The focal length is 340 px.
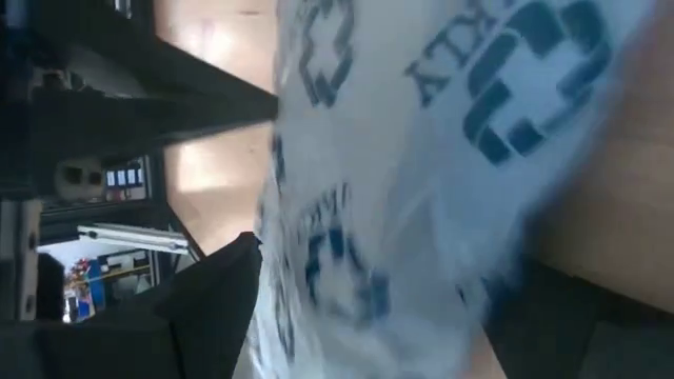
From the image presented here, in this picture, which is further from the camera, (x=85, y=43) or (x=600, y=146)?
(x=85, y=43)

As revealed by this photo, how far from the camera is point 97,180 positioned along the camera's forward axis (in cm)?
12.0

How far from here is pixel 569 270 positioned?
84mm

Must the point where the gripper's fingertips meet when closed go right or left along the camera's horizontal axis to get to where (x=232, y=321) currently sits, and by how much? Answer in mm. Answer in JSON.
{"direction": "left", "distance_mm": 35}

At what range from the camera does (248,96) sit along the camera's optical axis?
0.444ft

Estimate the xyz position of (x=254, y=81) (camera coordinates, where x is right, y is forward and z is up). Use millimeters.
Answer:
(-55, 226, 72)

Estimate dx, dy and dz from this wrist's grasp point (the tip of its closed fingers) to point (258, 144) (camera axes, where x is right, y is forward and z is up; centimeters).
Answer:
(-6.3, 11.8, 4.9)

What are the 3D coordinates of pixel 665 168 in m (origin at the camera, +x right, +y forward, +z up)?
(0.067, 0.068, 0.004)

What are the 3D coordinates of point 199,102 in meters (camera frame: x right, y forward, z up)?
(-0.051, 0.126, 0.033)

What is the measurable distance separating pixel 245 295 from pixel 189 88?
0.260ft

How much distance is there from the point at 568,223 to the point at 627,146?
21 mm

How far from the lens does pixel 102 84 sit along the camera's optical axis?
116 millimetres

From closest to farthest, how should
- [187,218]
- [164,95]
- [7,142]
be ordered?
[7,142]
[164,95]
[187,218]

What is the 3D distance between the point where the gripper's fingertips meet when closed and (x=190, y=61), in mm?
93

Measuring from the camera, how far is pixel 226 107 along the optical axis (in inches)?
5.17

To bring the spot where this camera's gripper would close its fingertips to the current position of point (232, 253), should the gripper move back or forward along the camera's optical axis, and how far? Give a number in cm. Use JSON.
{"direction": "back", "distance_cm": 2.5}

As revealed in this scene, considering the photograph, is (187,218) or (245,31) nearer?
(245,31)

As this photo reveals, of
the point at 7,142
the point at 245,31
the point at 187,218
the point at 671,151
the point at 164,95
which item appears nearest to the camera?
the point at 671,151

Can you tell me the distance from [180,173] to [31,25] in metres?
0.344

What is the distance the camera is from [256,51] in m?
0.216

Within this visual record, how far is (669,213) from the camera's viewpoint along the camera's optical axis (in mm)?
69

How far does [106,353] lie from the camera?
40 mm

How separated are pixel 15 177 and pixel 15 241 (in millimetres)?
23

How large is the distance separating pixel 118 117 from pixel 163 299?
78 mm

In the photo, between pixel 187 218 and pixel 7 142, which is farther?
pixel 187 218

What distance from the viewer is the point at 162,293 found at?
64mm

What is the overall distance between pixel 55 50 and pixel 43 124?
0.083 ft
